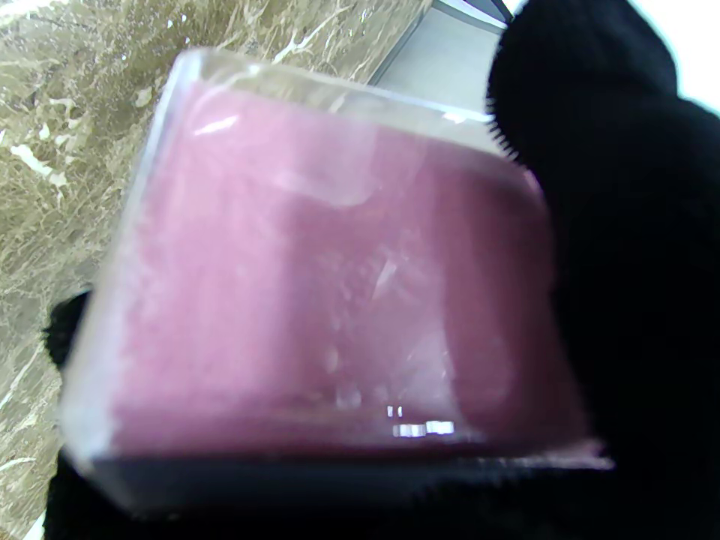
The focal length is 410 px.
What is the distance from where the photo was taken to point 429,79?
886 mm

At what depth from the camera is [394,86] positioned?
87.2 centimetres

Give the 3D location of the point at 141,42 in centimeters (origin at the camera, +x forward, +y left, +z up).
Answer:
(21.8, 12.0, 12.5)

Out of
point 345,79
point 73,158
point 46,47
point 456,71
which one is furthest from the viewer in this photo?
point 456,71

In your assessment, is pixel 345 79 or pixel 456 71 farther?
pixel 456 71

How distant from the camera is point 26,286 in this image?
231 millimetres

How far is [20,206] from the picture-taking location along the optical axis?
0.20 m

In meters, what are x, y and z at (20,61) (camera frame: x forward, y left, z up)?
(0.163, 0.143, 0.088)

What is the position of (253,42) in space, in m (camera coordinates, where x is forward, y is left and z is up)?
(0.321, 0.085, 0.181)

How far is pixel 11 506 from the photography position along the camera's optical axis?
0.34m

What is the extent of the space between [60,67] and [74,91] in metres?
0.01

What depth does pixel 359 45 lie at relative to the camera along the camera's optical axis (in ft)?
1.88

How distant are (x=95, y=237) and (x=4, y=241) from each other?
6.6cm

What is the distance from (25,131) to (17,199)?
0.120 ft

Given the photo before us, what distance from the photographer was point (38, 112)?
0.599 feet

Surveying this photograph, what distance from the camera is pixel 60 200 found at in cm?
22.2

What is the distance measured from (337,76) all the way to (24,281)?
454mm

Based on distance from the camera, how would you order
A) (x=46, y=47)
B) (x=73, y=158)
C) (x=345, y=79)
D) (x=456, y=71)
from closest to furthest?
1. (x=46, y=47)
2. (x=73, y=158)
3. (x=345, y=79)
4. (x=456, y=71)

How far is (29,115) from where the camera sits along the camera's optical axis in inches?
7.07

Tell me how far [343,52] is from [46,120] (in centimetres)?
41.1

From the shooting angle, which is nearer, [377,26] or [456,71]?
[377,26]
